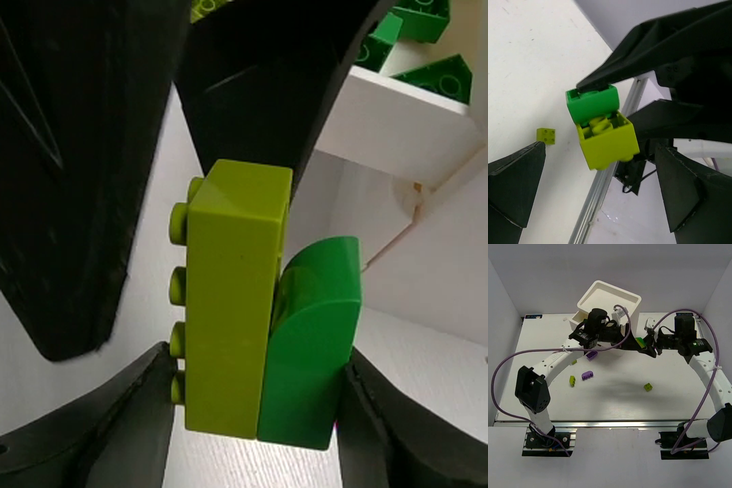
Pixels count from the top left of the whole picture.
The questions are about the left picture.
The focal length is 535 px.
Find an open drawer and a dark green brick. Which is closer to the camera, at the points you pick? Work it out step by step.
Open drawer: at (401, 106), depth ≈ 23.1 cm
Dark green brick: at (313, 337), depth ≈ 12.0 cm
Depths: 12.0 < 23.1
Closer to the camera: dark green brick
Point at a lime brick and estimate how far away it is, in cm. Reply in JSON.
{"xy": [235, 296], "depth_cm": 11.4}
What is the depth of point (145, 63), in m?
0.074
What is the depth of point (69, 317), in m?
0.094
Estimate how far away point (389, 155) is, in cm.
26.7
